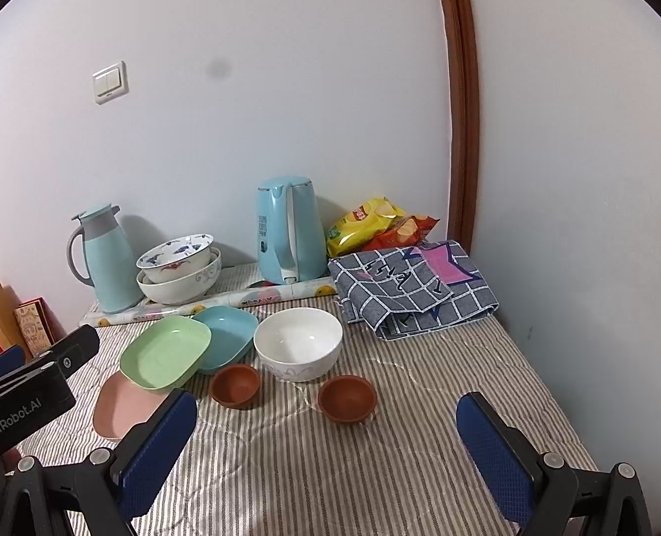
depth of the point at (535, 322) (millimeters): 519
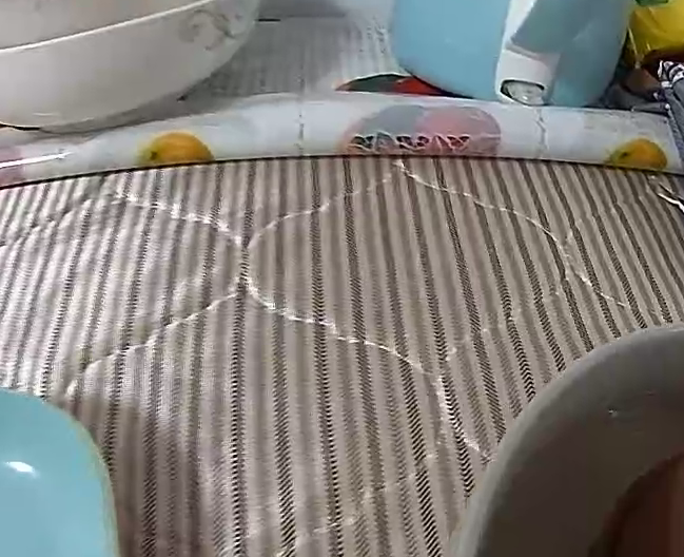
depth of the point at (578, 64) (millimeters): 346
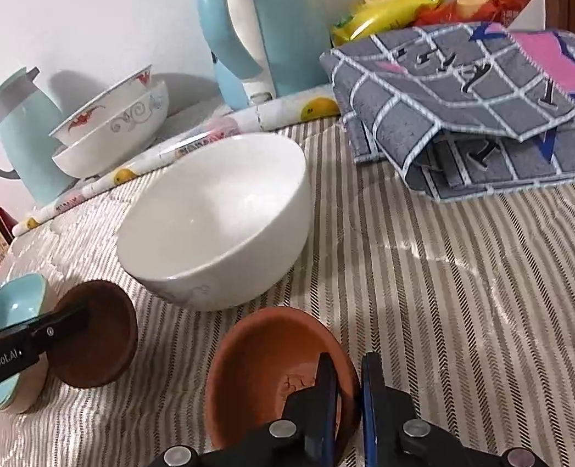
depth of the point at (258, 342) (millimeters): 121
